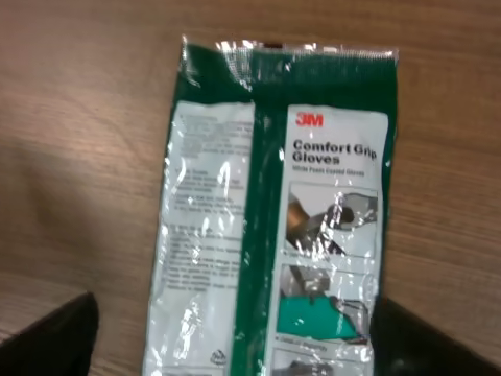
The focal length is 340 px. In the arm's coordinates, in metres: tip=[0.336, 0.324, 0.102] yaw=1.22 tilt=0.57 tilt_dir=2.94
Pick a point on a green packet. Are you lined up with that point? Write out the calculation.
Green packet: at (268, 265)
Going straight down, the gripper lands at: (251, 270)
Error right in the image ~ 0.010 m
Error up in the image ~ 0.002 m
Image right, in the arm's axes = (cos(yaw), sin(yaw)) = (cos(1.22), sin(1.22)) = (0.344, 0.939)
Image up, in the arm's axes = (-sin(yaw), cos(yaw)) = (-0.939, 0.344)
Move = error right * image right + error up * image up = 0.010 * (0.344, 0.939) + 0.002 * (-0.939, 0.344) = (0.002, 0.010) m
Goal = tip + move = (0.336, 0.324) + (0.002, 0.010) = (0.338, 0.334) m
Length of the move = sqrt(0.002**2 + 0.010**2) = 0.010 m
Lined up (within 0.02 m)? 0.010 < 0.02, so yes
